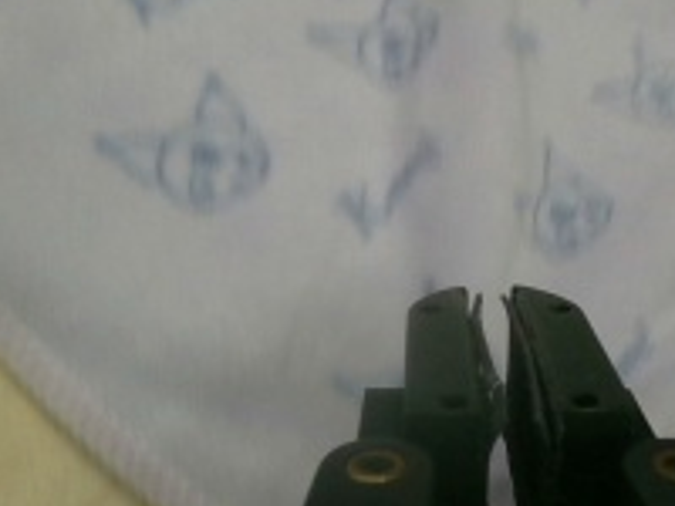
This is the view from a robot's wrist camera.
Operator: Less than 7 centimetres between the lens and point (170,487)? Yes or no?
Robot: no
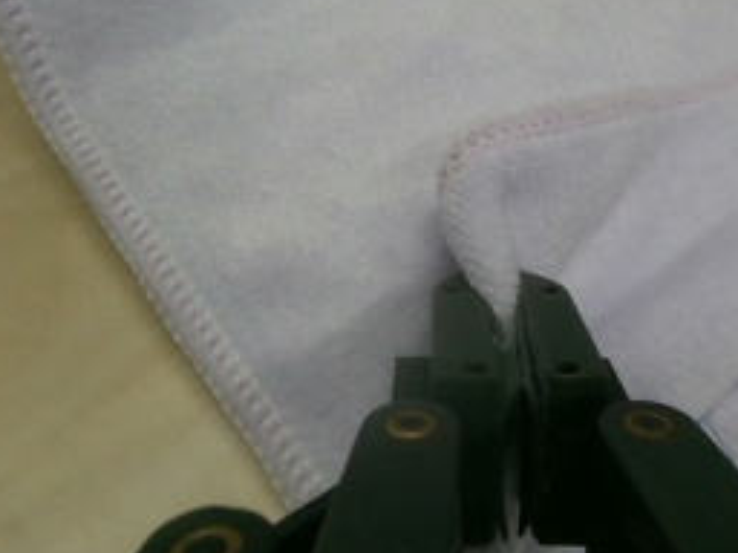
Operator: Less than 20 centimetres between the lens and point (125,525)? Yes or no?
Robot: yes
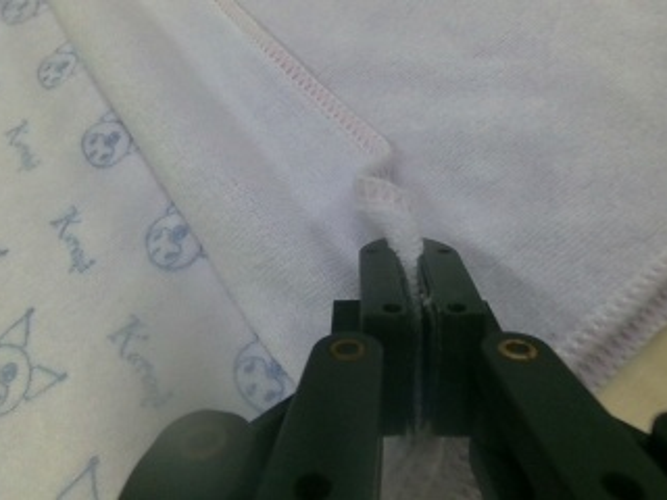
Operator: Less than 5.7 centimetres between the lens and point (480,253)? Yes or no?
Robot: no
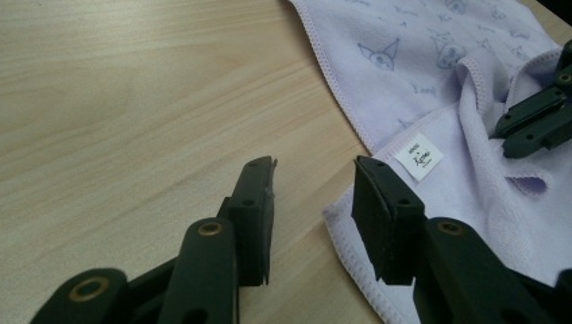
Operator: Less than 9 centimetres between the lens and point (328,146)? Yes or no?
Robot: no
